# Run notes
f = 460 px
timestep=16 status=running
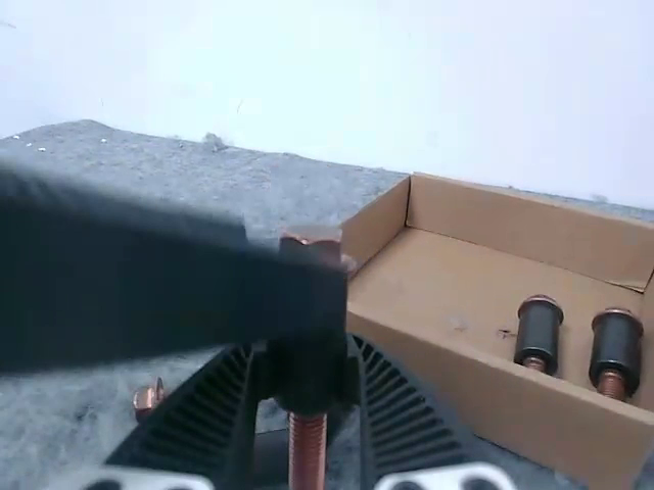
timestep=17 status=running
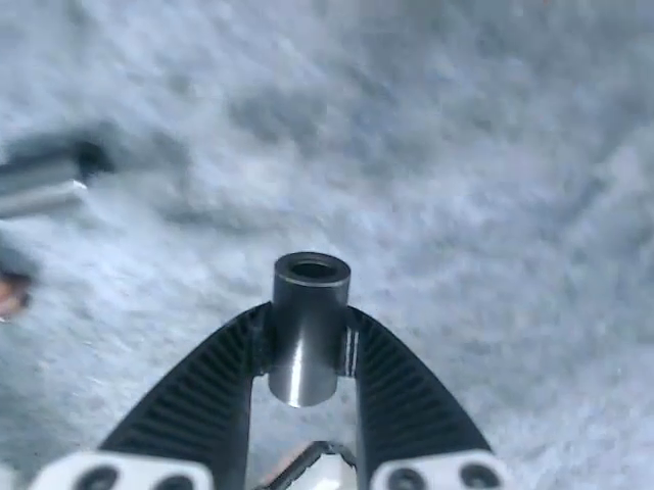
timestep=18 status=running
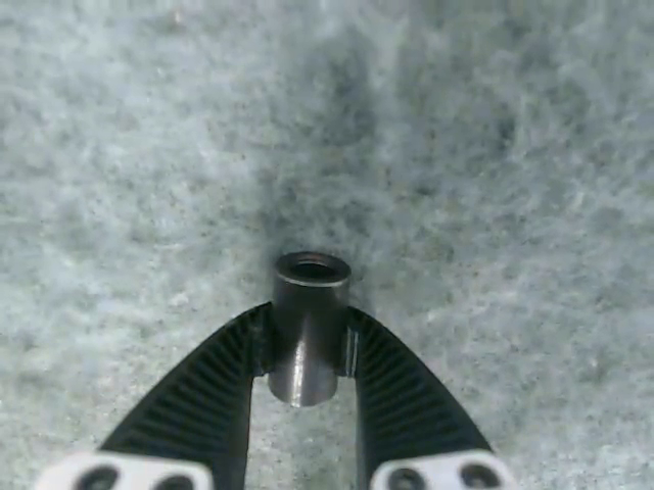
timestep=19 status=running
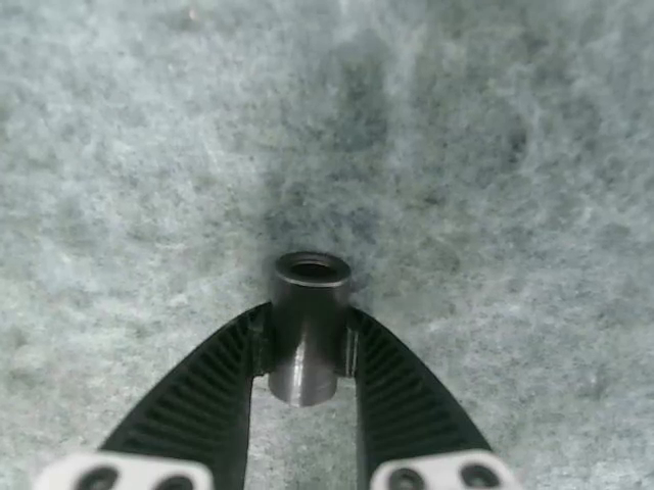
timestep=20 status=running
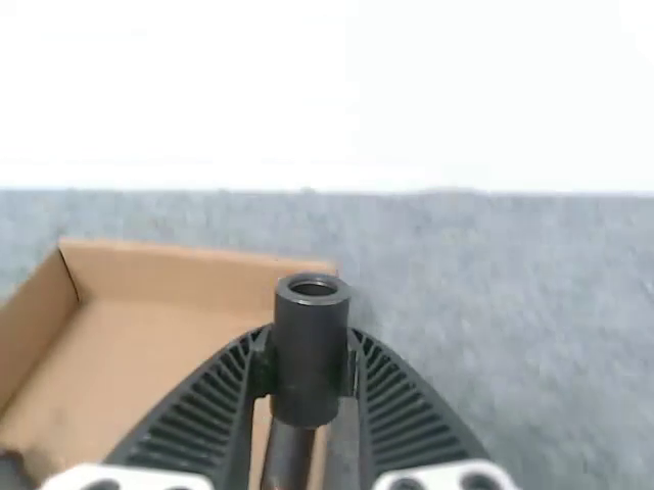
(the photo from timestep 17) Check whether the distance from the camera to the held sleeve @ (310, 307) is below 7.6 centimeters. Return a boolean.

false

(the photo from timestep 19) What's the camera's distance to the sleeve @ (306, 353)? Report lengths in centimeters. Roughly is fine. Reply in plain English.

Its depth is about 11 centimeters.

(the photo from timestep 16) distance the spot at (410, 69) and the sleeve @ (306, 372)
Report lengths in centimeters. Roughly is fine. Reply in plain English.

About 36 centimeters apart.

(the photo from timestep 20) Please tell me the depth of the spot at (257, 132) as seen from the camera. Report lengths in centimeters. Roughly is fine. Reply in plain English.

Roughly 35 centimeters.

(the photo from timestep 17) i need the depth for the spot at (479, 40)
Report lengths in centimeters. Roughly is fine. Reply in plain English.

Depth: 13 centimeters.

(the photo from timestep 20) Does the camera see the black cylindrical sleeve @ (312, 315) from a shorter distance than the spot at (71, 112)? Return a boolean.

true

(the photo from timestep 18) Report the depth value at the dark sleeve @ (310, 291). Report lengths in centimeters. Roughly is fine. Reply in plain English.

Roughly 10 centimeters.

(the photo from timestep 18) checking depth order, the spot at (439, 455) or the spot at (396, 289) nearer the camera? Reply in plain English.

The spot at (439, 455), by the look of it.

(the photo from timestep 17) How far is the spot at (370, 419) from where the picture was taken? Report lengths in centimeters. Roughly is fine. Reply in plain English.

About 9 centimeters from the camera.

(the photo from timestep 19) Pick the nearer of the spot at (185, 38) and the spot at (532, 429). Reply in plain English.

The spot at (185, 38) is closer.

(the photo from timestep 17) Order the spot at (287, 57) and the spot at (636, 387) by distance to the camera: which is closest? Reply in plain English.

It's the spot at (287, 57).

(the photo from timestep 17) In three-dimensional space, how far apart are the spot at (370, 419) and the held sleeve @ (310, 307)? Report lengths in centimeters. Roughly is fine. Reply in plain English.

About 3 centimeters apart.

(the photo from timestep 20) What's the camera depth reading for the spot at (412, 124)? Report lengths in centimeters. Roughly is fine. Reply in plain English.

It's about 35 centimeters away.

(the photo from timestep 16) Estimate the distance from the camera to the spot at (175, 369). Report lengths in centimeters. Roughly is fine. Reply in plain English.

Roughly 21 centimeters.

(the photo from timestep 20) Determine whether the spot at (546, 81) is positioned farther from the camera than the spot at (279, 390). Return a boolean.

true

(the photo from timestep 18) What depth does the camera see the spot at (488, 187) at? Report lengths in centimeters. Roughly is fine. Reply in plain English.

I'd estimate 11 centimeters.

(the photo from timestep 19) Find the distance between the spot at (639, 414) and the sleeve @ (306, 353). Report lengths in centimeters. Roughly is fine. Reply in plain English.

It comes to 11 centimeters.

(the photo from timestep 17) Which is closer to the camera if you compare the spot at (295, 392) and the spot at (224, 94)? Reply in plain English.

Pretty sure it's the spot at (295, 392).

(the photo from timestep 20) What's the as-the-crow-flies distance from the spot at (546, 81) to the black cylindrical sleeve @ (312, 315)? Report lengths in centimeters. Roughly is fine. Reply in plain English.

About 30 centimeters apart.

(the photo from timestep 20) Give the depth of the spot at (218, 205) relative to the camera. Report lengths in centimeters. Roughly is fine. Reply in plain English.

36 centimeters, roughly.

